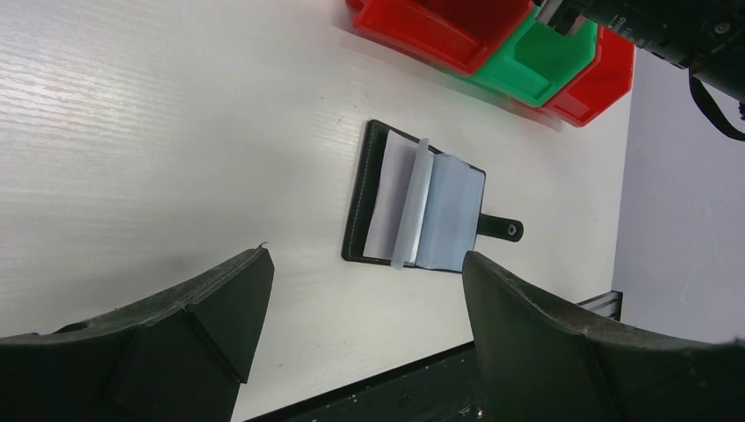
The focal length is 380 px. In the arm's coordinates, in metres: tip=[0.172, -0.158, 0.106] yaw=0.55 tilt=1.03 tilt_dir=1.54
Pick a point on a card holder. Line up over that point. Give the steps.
Card holder: at (413, 211)
Where the gripper would land: (256, 231)
Offset right in the picture ≈ 0.125 m
Offset up in the picture ≈ 0.005 m
Picture right, in the arm's axes = (cos(yaw), sin(yaw)) = (cos(0.55), sin(0.55)) = (0.853, 0.523)
Picture up, in the arm's axes = (-sin(yaw), cos(yaw)) = (-0.523, 0.853)
Move = offset right × picture right + offset up × picture up = 0.125 × (0.853, 0.523) + 0.005 × (-0.523, 0.853) = (0.104, 0.070) m
New position = tip + move = (0.172, -0.158) + (0.104, 0.070) = (0.276, -0.088) m
Distance to move = √(0.104² + 0.070²) = 0.125 m
Lined up already (within 0.02 m)? 0.125 ≥ 0.02, so no
